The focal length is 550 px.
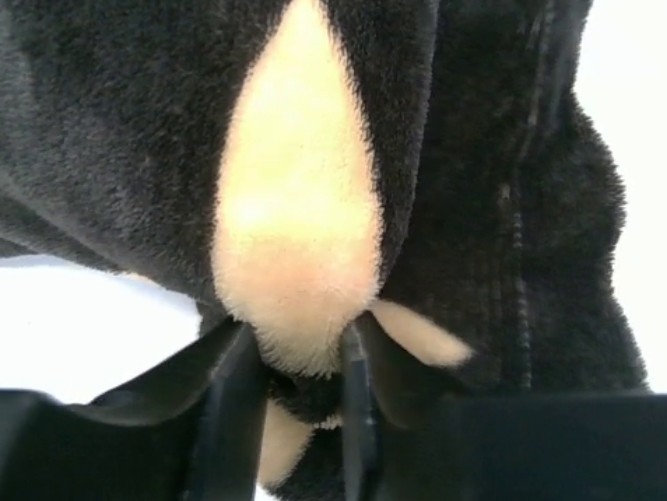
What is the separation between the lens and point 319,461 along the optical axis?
15.6cm

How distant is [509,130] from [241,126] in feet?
0.28

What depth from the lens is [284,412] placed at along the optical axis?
0.490ft

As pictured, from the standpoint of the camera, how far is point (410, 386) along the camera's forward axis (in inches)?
3.31

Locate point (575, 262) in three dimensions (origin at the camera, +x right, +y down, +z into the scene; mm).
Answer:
(73, 4, 166)

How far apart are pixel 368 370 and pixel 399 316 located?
0.06 m

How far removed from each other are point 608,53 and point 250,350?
0.16m

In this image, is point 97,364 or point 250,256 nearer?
point 250,256

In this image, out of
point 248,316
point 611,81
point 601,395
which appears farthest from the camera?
point 611,81

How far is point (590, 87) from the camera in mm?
190

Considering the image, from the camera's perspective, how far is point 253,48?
12.0cm

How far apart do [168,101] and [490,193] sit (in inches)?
3.73

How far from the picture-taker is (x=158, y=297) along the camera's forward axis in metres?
0.22

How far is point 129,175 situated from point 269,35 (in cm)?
4.6

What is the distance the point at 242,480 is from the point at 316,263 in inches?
1.87

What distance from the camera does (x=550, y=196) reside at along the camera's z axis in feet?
0.55

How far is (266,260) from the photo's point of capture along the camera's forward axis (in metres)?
0.12

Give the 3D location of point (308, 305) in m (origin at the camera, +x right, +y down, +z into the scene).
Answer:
(-0.006, 0.013, 0.127)

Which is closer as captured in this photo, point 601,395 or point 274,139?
point 601,395

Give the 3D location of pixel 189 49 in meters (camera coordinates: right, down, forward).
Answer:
(-0.032, -0.045, 0.122)

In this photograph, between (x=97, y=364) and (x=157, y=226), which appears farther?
(x=97, y=364)

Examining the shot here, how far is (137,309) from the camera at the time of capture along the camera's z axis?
22.0 centimetres

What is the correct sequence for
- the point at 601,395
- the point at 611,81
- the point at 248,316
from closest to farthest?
the point at 601,395 < the point at 248,316 < the point at 611,81
